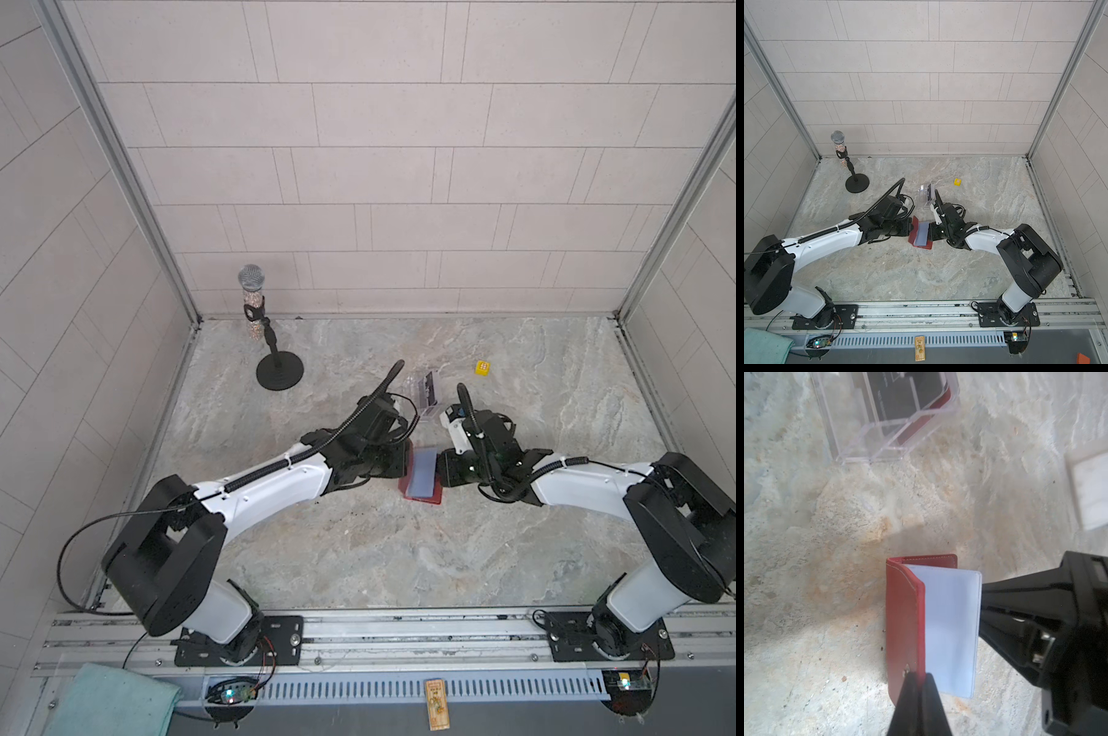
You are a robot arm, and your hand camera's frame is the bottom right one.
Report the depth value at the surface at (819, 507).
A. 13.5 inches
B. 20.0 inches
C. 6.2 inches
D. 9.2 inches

C

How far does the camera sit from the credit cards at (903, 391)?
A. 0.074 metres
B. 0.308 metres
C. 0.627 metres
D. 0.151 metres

D

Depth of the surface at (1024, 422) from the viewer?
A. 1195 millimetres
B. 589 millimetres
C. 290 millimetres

C

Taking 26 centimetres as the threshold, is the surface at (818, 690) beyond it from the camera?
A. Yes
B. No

B

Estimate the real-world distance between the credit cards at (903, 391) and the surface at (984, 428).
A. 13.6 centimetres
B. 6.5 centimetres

A

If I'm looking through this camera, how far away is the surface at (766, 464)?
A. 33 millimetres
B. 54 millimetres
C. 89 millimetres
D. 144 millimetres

D

